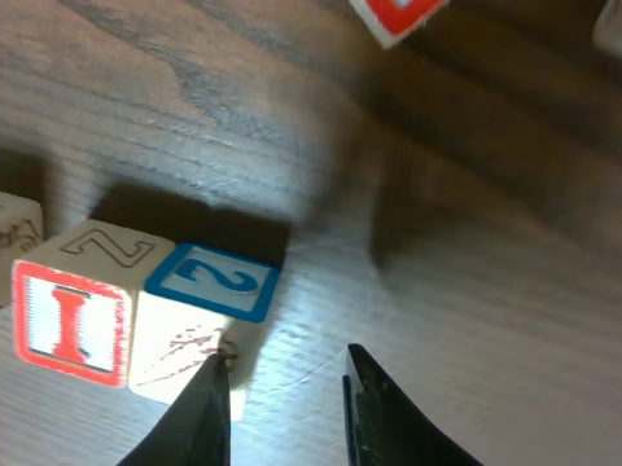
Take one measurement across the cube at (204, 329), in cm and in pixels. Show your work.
Actual size ≈ 2.8 cm
Edge pixels: (138, 312), (257, 344)
Apparent size = √((257 − 138)² + (344 − 312)²) = 123 px
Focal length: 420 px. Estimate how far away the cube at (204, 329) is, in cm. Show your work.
Depth = focal length × actual size / apparent size = 420 × 2.8 / 123 = 9.6 cm
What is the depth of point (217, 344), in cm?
9.6
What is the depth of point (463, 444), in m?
0.130
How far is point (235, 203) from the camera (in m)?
0.115
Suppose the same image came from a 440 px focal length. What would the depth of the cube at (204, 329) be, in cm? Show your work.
Depth = focal length × actual size / apparent size = 440 × 2.8 / 123 = 10.0 cm
